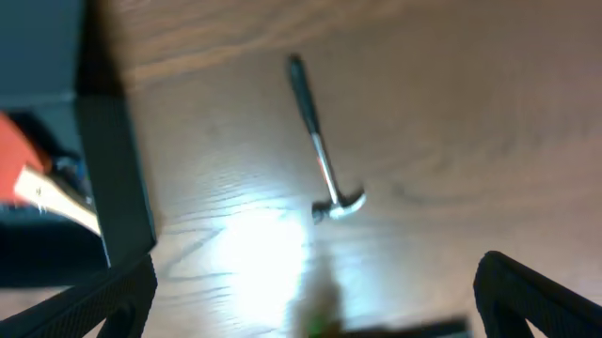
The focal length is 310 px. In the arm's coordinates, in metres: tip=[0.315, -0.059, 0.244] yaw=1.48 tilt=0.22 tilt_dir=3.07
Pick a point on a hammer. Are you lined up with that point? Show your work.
Hammer: at (321, 150)
Spot straight below the gripper: (300, 152)
Offset right in the picture: about 0.024 m
Offset up in the picture: about 0.002 m
Picture right, in the arm's axes = (cos(yaw), sin(yaw)) = (cos(1.48), sin(1.48)) = (0.091, 0.996)
Picture up, in the arm's axes = (-sin(yaw), cos(yaw)) = (-0.996, 0.091)
Move = offset right * picture right + offset up * picture up = 0.024 * (0.091, 0.996) + 0.002 * (-0.996, 0.091) = (0.000, 0.024) m
Goal = tip + move = (0.315, -0.059) + (0.000, 0.024) = (0.315, -0.035) m
Length of the move = sqrt(0.000^2 + 0.024^2) = 0.024 m
Lined up (within 0.02 m)? 0.024 >= 0.02, so no
